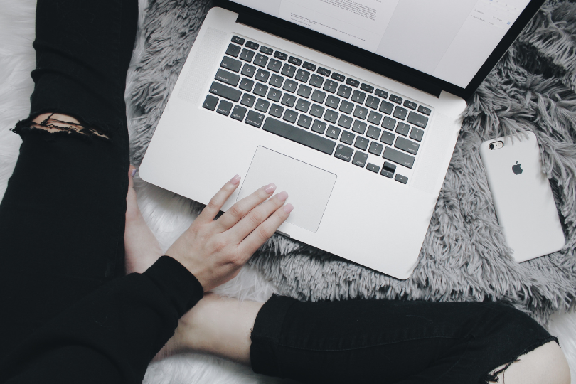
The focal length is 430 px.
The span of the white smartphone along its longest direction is 15.9cm.
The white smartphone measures 7.6cm across.
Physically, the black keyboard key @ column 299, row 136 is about 8.7cm in length.
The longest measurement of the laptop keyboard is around 25.2cm.
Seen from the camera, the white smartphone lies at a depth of 55.1cm.
